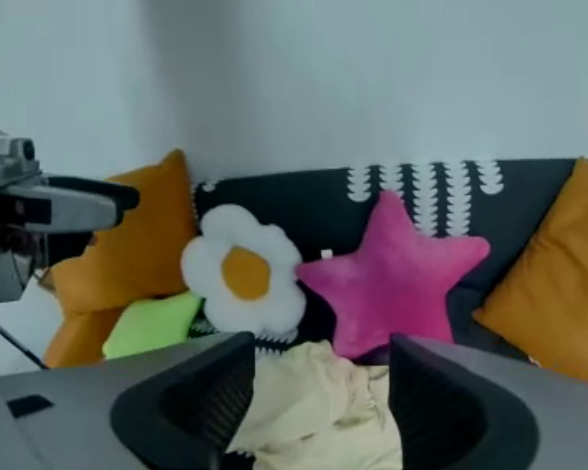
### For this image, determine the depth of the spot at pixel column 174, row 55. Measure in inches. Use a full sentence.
The distance from the camera to the spot at pixel column 174, row 55 is 17in.

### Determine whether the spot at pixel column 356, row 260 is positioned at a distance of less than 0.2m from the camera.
no

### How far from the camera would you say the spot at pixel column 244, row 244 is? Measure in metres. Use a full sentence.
From the lens, the spot at pixel column 244, row 244 is about 0.58m away.

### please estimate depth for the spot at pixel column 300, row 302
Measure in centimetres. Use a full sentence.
The spot at pixel column 300, row 302 has a depth from the camera of 58cm.

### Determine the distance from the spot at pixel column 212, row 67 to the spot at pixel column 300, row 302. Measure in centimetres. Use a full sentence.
Measured point to point, the spot at pixel column 212, row 67 and the spot at pixel column 300, row 302 are 54cm apart.

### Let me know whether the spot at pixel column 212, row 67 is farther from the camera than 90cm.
no

